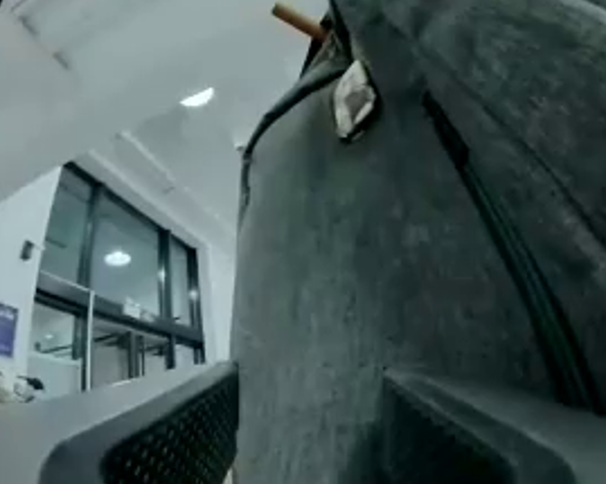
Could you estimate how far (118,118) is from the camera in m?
1.51

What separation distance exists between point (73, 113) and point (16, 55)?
15.34 inches

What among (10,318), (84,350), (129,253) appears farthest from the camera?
(129,253)

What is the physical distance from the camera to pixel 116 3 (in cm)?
103.8

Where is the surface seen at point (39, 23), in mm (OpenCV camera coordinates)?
(-1100, -846, 1011)

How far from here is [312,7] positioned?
122.8 centimetres

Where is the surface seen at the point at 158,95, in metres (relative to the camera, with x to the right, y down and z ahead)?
(-0.699, -0.682, 1.458)

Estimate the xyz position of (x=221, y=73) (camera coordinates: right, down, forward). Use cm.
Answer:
(-38.6, -77.6, 143.3)

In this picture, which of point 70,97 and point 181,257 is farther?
point 181,257

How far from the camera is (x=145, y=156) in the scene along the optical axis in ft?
10.19

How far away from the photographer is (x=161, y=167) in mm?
3250

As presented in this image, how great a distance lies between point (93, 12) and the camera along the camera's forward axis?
3.421 ft

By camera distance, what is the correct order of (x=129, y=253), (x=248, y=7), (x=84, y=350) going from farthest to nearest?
(x=129, y=253) → (x=84, y=350) → (x=248, y=7)

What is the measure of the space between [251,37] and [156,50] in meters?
0.42

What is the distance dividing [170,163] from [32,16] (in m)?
2.25

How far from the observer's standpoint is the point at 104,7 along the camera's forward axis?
3.416ft

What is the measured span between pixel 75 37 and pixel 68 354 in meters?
3.25

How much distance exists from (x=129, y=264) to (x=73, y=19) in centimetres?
331.3

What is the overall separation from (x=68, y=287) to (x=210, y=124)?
2252mm

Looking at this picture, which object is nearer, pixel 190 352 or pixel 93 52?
pixel 93 52

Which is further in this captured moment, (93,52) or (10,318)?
(10,318)

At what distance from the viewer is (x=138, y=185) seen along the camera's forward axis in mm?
3499

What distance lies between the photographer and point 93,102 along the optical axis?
1.40 metres
